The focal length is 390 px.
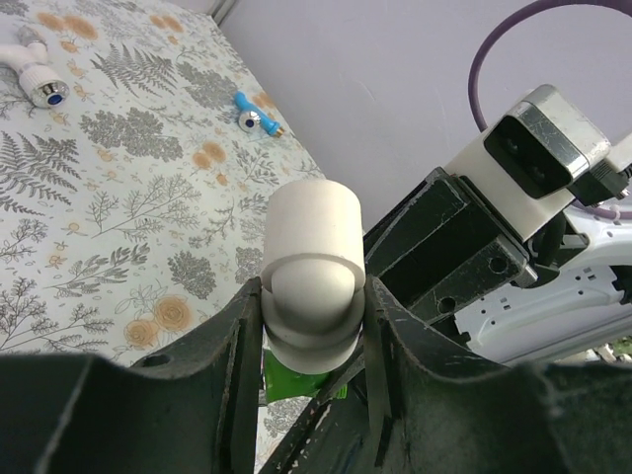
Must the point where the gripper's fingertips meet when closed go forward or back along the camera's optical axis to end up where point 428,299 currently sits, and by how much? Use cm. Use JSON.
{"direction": "forward", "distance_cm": 5.6}

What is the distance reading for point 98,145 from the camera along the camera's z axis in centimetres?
44.5

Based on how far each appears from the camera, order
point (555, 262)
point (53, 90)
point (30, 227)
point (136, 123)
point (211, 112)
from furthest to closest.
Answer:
1. point (211, 112)
2. point (136, 123)
3. point (53, 90)
4. point (30, 227)
5. point (555, 262)

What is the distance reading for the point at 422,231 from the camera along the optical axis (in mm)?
203

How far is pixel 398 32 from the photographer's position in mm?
741

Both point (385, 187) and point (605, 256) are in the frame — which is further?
point (385, 187)

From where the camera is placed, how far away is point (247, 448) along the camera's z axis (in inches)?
3.76

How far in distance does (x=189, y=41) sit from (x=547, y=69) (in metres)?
0.64

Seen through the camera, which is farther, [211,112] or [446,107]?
[446,107]

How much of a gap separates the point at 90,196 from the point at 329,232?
371 millimetres

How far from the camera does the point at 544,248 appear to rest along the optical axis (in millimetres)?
302

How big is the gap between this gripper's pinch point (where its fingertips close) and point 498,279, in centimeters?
10.1

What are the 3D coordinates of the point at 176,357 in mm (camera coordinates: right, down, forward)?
(-30, 24, 78)

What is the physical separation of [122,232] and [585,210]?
0.46 meters

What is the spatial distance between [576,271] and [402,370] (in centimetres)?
49.8

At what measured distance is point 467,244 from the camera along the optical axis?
206 mm

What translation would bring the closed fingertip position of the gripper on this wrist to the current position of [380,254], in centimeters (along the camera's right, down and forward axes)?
(3.3, -1.1, 5.7)

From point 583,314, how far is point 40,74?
93.7 centimetres

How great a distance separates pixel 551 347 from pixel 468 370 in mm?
884

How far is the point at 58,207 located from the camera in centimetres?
37.2

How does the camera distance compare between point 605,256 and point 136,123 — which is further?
point 136,123

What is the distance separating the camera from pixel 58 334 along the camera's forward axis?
12.48 inches

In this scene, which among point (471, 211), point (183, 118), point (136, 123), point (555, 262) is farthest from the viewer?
point (183, 118)

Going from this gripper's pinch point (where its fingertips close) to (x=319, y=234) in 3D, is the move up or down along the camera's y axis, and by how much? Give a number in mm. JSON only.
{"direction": "up", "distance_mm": 21}

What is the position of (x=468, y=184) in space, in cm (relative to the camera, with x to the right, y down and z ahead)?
(7.9, -2.9, 20.7)

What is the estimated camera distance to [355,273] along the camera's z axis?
13.0cm

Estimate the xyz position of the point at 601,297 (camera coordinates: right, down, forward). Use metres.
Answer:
(0.337, 0.072, 0.460)
